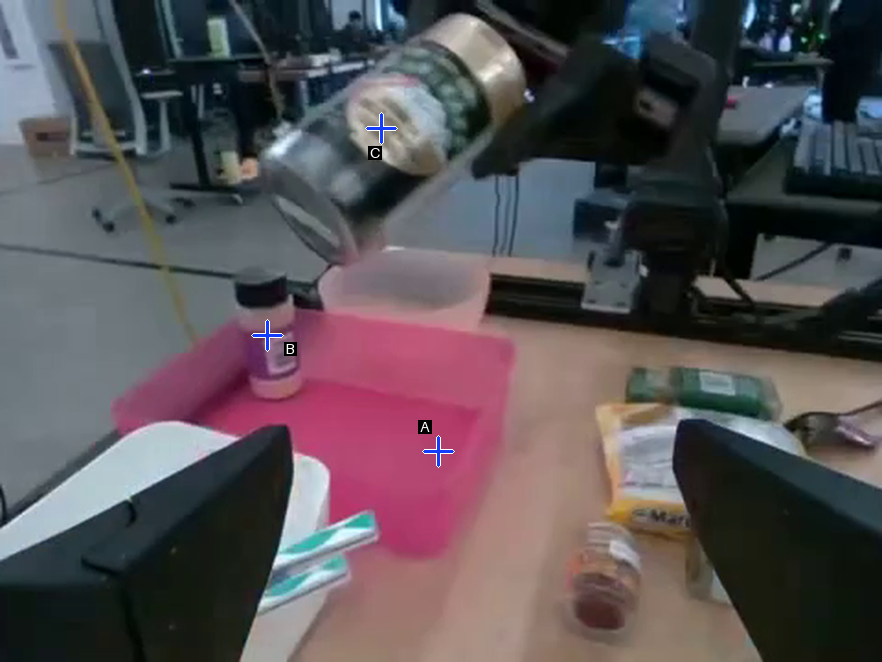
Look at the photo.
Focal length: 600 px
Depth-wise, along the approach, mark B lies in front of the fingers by 37.4 centimetres.
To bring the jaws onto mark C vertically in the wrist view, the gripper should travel 5.3 centimetres up.
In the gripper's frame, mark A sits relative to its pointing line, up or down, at 18.6 centimetres down.
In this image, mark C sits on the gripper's left.
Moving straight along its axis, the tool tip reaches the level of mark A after 30.7 centimetres.
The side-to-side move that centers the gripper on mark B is 14.3 centimetres left.
